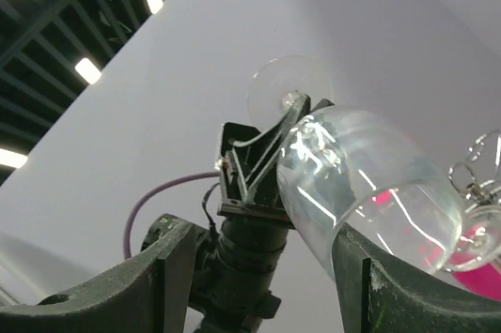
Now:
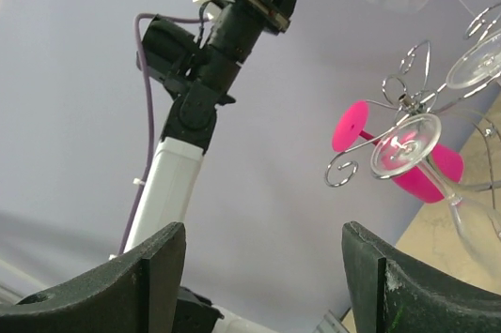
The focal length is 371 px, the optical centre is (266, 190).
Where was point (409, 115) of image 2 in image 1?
[478, 205]
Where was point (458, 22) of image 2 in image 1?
out of view
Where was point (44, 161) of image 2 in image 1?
[114, 217]
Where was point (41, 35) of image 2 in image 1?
[132, 107]
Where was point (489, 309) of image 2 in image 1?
on the gripper
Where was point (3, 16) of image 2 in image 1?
[104, 91]
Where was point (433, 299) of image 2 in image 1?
on the gripper
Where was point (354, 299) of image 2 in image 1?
on the gripper
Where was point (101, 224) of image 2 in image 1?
hidden
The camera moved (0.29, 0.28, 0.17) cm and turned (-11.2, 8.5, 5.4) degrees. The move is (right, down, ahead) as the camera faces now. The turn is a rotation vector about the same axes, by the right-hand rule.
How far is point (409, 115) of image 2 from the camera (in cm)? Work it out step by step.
Match in image 1: (478, 205)
Lens distortion: small
With the camera's turn undone = (478, 205) rotated by (11.2, -8.5, -5.4) degrees = (410, 117)
Shift in y = 117 - 115 = 2 px, too small to triangulate
Estimated depth ~ 40.5 cm
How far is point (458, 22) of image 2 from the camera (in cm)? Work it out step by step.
Match in image 1: out of view, so can't triangulate
Estimated depth ~ 81.7 cm
